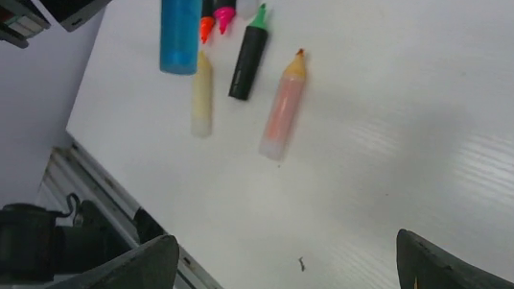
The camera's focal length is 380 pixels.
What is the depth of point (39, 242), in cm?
42.2
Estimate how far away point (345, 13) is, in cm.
32.7
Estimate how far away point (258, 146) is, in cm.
37.1
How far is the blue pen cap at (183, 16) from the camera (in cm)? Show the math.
Physical size ≈ 1.5 cm
Opposite edges: (161, 16), (200, 16)
Size in pixels = 200 - 161 = 39 px
Distance = focal length × physical size / size in pixels = 380 × 1.5 / 39 = 14.6 cm
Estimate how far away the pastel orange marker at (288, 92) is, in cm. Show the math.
Physical size ≈ 10.3 cm
Opposite edges: (269, 157), (302, 49)
Size in pixels = √((302 - 269)² + (157 - 49)²) = 113 px
Distance = focal length × physical size / size in pixels = 380 × 10.3 / 113 = 34.6 cm
